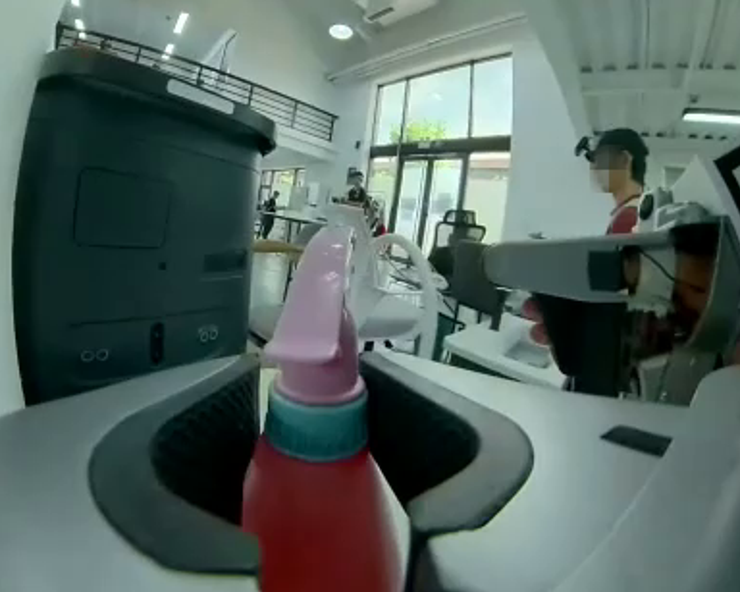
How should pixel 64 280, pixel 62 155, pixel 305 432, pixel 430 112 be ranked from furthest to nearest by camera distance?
pixel 430 112 → pixel 64 280 → pixel 62 155 → pixel 305 432

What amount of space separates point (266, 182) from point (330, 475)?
6824mm

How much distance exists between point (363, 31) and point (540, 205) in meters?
5.008

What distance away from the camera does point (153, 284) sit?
427 mm

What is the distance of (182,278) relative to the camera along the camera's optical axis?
0.477 meters

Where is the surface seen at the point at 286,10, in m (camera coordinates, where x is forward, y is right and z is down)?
(3.976, -1.475, -5.817)

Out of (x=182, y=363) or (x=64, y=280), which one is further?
(x=182, y=363)

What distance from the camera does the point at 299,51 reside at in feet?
15.548

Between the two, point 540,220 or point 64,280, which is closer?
point 64,280

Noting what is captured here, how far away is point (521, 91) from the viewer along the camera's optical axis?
389.4 cm

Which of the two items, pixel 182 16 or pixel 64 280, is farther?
pixel 182 16

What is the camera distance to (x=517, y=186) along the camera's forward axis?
4332 millimetres

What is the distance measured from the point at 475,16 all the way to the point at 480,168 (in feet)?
8.997

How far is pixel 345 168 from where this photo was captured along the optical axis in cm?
638.7

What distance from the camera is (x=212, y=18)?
323.1cm

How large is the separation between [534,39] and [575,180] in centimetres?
243.1

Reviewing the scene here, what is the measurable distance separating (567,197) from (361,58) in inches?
198.08

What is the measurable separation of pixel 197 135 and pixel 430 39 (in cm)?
594.1

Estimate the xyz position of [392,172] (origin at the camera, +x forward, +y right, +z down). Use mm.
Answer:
(6036, 560, -2657)

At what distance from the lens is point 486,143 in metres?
4.736

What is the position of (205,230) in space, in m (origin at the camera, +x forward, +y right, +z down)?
(0.490, -0.315, -0.116)

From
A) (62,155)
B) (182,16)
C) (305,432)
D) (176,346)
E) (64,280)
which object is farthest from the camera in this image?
(182,16)

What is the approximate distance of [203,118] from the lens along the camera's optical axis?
15.19 inches
